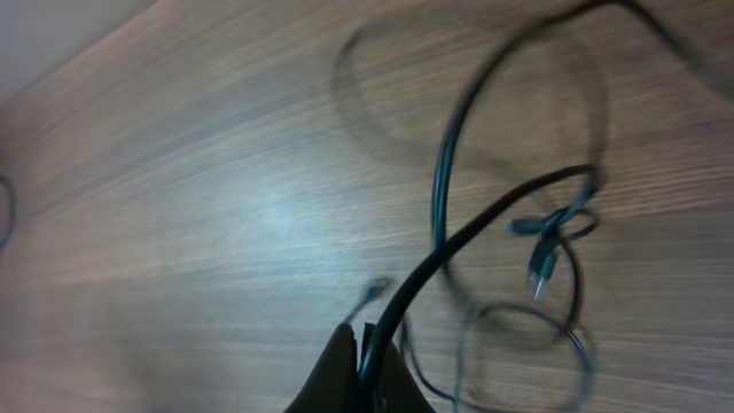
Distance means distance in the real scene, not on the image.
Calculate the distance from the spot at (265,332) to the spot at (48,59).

Just about 64.7 centimeters.

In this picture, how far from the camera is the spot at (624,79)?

Approximately 24.4 centimeters.

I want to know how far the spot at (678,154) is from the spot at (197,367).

Best guess: 45.9 centimeters.

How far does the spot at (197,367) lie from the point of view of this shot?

It's about 39.8 centimeters away.

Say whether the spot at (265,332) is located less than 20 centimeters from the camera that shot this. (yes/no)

no

